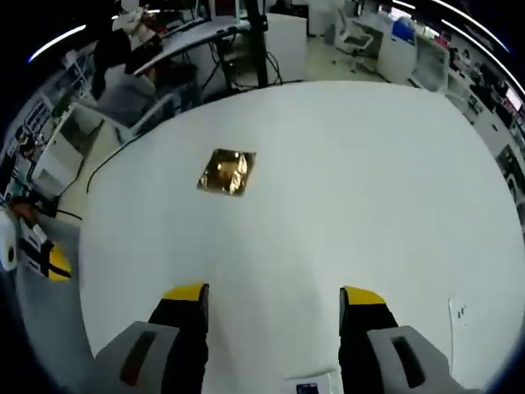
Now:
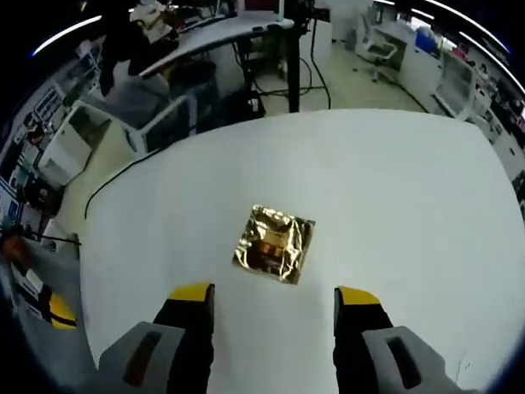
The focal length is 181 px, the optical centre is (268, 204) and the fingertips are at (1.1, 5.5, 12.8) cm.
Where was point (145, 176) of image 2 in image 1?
[136, 157]
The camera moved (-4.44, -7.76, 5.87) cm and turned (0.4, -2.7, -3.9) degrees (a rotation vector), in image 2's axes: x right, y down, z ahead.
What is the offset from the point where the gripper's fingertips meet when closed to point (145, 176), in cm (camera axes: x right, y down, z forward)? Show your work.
Match in image 1: (136, 157)
Lens distortion: too large to triangulate
Depth: about 21.9 cm
Right of the camera: about -18.2 cm
Down from the camera: about -4.2 cm
Offset = (right, down, depth) - fingertips = (-18.2, -4.2, 21.9) - (1.1, 5.5, 12.8) = (-19.3, -9.7, 9.1) cm
Between the fingers? no
